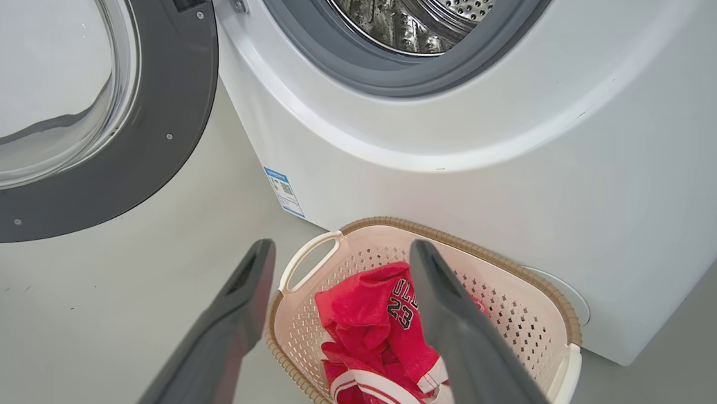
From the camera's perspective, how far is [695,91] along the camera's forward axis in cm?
21.5

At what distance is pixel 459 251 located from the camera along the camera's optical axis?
16.97 inches

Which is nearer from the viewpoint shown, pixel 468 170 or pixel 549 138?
pixel 549 138

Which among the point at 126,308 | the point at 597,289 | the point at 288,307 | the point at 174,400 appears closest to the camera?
the point at 174,400

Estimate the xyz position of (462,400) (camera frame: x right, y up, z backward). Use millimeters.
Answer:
(22, -42, -70)

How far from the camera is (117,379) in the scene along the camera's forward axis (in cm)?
53.3

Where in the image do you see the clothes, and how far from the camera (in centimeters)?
[373,320], 38.1 centimeters

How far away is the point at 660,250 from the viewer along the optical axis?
29.0 centimetres

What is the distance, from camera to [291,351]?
0.400 metres

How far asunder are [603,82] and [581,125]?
3.2 cm

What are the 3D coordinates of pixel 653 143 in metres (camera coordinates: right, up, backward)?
(0.204, 0.040, -0.246)

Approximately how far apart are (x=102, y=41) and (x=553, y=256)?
1.777 feet

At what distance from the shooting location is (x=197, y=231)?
0.815 metres

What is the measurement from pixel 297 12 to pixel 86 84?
0.258 meters

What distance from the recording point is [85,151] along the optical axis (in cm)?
39.1

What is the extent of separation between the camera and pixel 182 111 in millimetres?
444

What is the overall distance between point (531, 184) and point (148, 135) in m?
0.454
